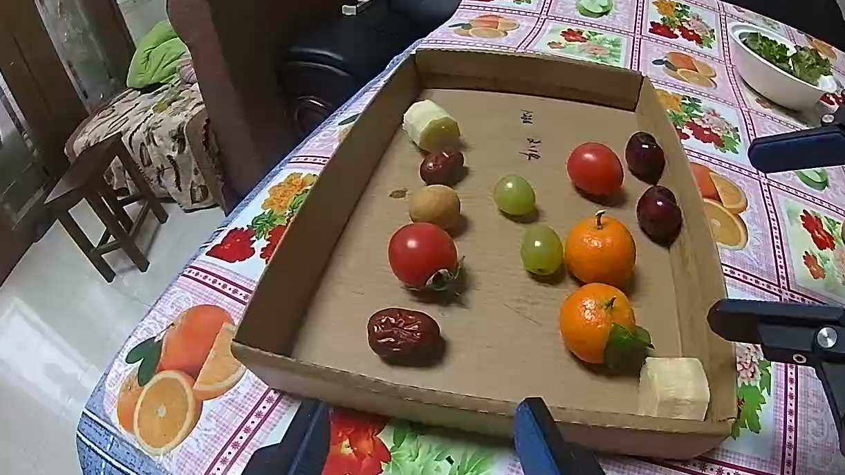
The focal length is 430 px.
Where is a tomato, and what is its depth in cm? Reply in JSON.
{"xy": [421, 251], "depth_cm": 19.5}
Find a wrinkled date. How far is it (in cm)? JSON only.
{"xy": [402, 334], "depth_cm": 18.1}
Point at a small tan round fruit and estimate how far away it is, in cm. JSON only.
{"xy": [436, 204], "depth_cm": 22.4}
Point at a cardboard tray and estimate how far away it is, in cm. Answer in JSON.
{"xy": [302, 328], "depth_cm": 21.0}
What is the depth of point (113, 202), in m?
1.507
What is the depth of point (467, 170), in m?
0.269
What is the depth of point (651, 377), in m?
0.148
